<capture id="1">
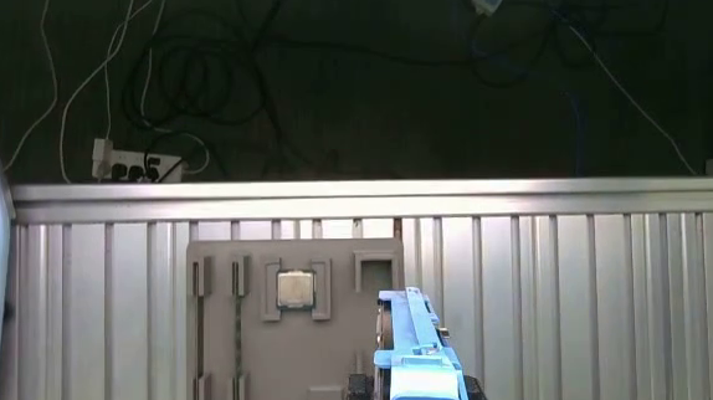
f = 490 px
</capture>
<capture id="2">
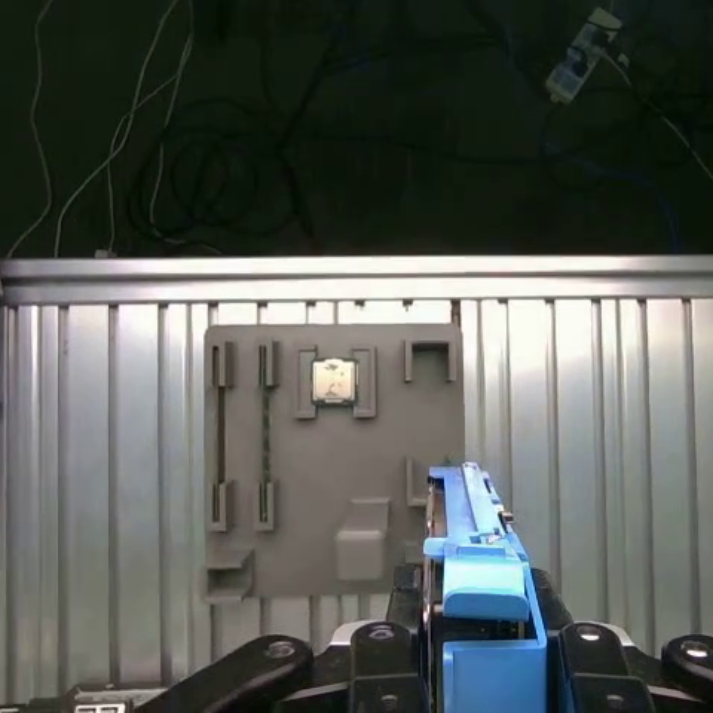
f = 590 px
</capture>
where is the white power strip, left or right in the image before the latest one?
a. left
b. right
a.
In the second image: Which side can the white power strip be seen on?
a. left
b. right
b.
